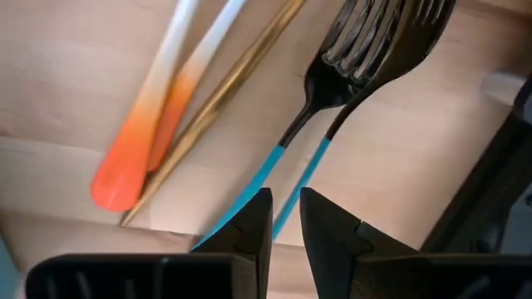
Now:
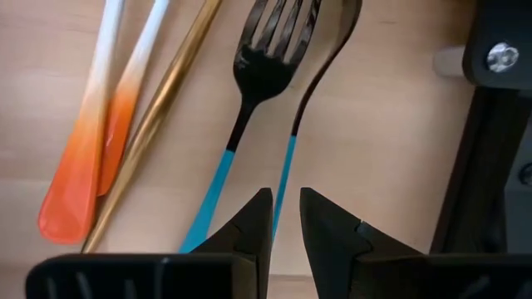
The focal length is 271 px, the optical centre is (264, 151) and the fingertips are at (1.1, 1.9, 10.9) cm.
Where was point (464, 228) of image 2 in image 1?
[463, 229]
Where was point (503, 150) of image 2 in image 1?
[520, 176]
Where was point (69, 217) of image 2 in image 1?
[117, 189]
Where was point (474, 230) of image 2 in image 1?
[472, 232]
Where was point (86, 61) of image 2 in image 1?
[151, 43]
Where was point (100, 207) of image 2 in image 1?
[149, 180]
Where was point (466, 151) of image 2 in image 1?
[484, 167]
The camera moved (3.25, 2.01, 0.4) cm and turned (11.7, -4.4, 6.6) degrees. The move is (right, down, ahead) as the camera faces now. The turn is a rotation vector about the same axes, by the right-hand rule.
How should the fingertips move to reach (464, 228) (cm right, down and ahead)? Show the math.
Match in image 1: (463, 229)
Lens distortion: small
With the camera's turn undone = (463, 229) rotated by (-11.7, 4.4, -6.6) degrees = (528, 272)
Disparity in x = 528 − 464 = 64 px
Pixels from centre = 528 − 264 = 264 px
Depth = (focal length × move right − pixels from centre × move ahead) / disparity = (271 × 3.25 − 264 × 0.4) / 64 = (880.75 − 105.6) / 64 = 775.15 / 64 = 12.1 cm
Right of the camera ≈ 9.1 cm
Down from the camera ≈ 3.5 cm
From the fingertips = (right, down, depth) − fingertips = (9.1, 3.5, 12.1) − (1.1, 1.9, 10.9) = (8.0, 1.6, 1.2) cm
Would the fingertips close on that exact spot? no
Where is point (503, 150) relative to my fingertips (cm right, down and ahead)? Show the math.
Match in image 1: (520, 176)
Lens distortion: small
With the camera's turn undone = (520, 176) rotated by (-11.7, 4.4, -6.6) degrees = (576, 203)
Disparity in x = 576 − 503 = 73 px
Pixels from centre = 576 − 264 = 312 px
Depth = (focal length × move right − pixels from centre × move ahead) / disparity = (271 × 3.25 − 312 × 0.4) / 73 = (880.75 − 124.8) / 73 = 755.95 / 73 = 10.4 cm
Right of the camera = (x − centre x) × depth / focal length = (503 − 264) × 10.4 / 271 = 9.2 cm
Down from the camera = (y − centre y) × depth / focal length = (150 − 151) × 10.4 / 271 = 0.0 cm
From the fingertips = (right, down, depth) − fingertips = (9.2, 0.0, 10.4) − (1.1, 1.9, 10.9) = (8.1, -1.9, -0.5) cm
Would the fingertips close on that exact spot? no
